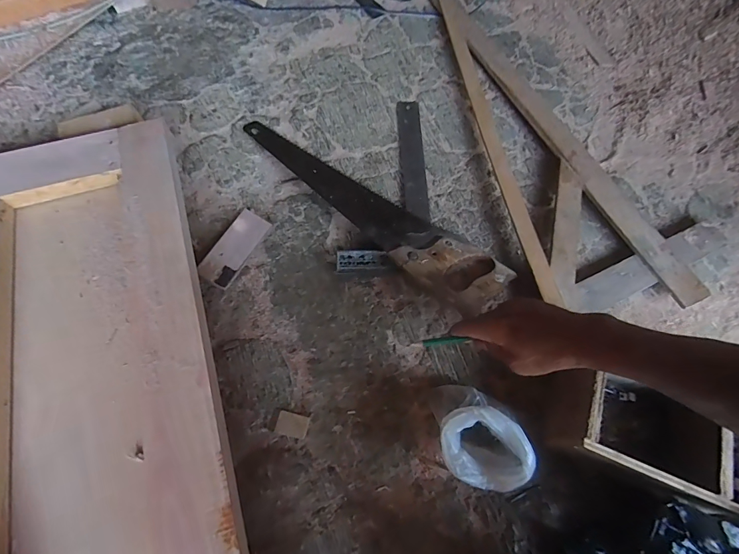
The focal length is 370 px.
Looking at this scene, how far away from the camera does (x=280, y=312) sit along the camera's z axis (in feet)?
1.864

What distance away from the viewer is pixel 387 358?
54.5 cm

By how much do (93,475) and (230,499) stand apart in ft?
0.561

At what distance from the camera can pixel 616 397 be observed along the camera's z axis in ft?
1.660

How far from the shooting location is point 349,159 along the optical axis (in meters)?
0.669

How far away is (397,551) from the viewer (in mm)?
458

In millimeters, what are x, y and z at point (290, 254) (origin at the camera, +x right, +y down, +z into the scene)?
(-128, -37, 604)

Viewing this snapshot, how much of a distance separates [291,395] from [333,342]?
0.093m

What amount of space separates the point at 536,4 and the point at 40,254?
1.014 metres

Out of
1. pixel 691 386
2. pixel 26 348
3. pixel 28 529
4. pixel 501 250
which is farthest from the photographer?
pixel 501 250

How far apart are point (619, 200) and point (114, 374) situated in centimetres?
77.4

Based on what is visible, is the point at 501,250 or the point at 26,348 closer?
the point at 26,348

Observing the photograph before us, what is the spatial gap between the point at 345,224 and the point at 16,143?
59.9 centimetres

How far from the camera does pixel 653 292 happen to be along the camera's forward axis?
58.5 centimetres

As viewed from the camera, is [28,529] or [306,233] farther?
[306,233]

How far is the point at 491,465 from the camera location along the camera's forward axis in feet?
1.515

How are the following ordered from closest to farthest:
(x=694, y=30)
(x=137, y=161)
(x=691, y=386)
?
(x=691, y=386)
(x=137, y=161)
(x=694, y=30)

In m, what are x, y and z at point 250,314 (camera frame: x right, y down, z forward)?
(-0.180, 0.057, 0.569)

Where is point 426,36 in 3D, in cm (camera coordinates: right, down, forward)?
(11.8, -50.1, 78.0)

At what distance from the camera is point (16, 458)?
424 mm

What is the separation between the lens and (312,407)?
0.517 m

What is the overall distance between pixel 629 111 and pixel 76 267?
0.951 metres

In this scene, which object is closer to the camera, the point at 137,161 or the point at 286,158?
the point at 137,161
